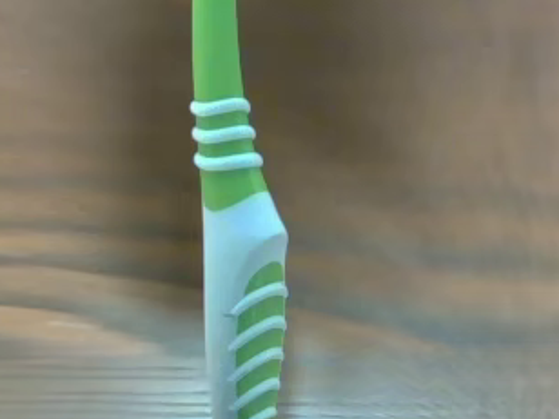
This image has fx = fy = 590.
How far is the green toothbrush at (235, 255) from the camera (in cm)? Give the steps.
Actual span ≈ 1.1 cm
Edge pixels: (206, 257), (284, 253)
Apparent span = sqrt((284 - 206)^2 + (257 - 253)^2) = 78 px
Depth = focal length * actual span / apparent span = 590 * 1.1 / 78 = 8.3 cm
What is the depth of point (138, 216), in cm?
16.4
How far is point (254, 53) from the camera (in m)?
0.157
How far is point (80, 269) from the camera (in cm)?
16.7
